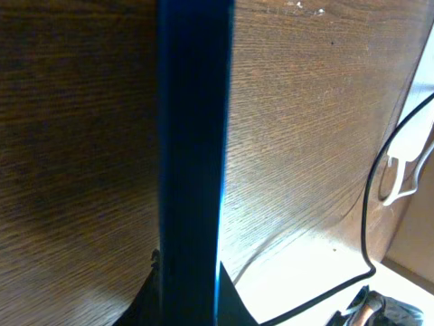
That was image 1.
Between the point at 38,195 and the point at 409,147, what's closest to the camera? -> the point at 38,195
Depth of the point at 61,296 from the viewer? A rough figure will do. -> 4 in
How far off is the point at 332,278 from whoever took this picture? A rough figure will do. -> 16 in
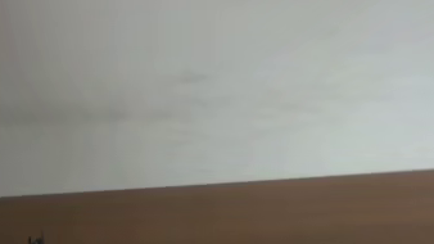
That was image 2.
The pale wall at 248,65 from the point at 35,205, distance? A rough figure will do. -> 15 in
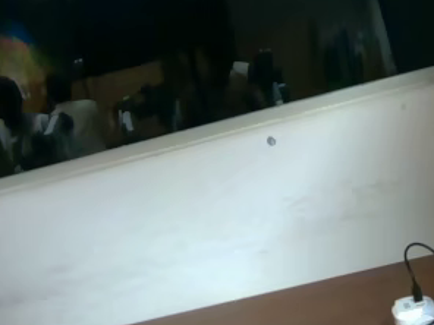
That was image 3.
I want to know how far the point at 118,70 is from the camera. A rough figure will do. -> 40 in
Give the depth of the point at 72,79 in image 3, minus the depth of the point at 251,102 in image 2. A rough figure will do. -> 16 in
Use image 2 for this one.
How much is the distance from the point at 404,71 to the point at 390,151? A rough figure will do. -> 5 in
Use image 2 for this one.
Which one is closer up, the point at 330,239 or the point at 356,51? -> the point at 330,239
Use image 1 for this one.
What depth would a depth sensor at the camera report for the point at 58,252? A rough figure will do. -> 4 in
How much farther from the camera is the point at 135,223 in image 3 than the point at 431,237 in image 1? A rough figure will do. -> 13 in
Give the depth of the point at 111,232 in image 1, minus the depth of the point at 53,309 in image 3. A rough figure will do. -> -40 in
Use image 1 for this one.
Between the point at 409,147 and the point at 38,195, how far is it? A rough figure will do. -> 15 in
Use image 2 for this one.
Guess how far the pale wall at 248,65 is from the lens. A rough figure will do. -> 24 in
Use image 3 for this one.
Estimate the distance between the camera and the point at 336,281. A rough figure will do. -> 39 in
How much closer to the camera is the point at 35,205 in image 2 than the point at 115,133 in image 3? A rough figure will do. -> 16 in
